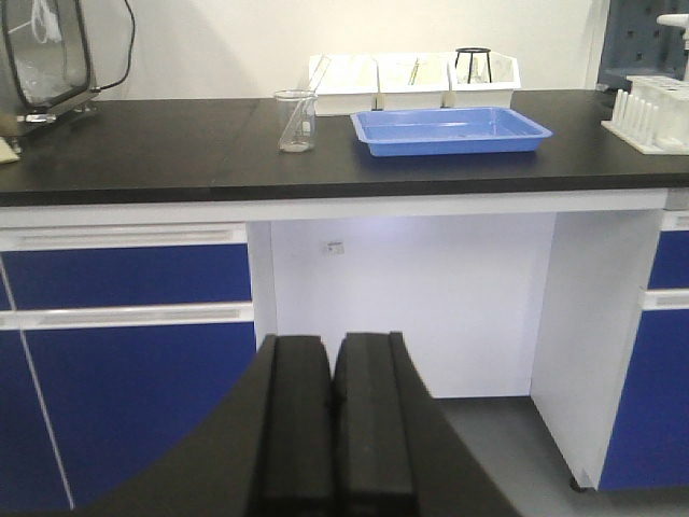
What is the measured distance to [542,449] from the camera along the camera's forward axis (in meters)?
1.272

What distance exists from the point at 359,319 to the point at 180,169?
63.0 cm

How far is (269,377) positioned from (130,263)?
0.814 metres

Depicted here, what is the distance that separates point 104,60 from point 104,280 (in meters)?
0.799

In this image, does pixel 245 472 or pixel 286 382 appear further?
pixel 286 382

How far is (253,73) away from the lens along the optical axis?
1.427 meters

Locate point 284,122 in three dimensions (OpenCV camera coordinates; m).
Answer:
(-0.080, -0.199, 0.932)

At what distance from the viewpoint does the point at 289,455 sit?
0.267 feet

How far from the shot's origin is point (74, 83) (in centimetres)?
122.9

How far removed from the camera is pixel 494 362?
1.365 metres

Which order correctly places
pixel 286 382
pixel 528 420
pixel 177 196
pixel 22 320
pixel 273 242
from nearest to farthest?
pixel 286 382, pixel 177 196, pixel 22 320, pixel 273 242, pixel 528 420

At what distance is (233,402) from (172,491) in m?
0.024

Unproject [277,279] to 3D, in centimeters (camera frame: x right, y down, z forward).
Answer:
(-12.6, 10.6, 125.7)

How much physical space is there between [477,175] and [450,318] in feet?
1.954

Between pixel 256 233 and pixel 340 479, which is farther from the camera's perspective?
pixel 256 233

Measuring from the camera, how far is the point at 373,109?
1226 millimetres

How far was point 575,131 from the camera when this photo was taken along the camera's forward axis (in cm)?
100.9

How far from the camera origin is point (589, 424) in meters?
1.086

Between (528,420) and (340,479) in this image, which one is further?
(528,420)

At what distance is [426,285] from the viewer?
4.172 ft

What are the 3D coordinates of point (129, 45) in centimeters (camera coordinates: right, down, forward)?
(-52.5, -49.7, 139.4)

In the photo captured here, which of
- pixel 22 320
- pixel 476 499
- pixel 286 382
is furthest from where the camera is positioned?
pixel 22 320
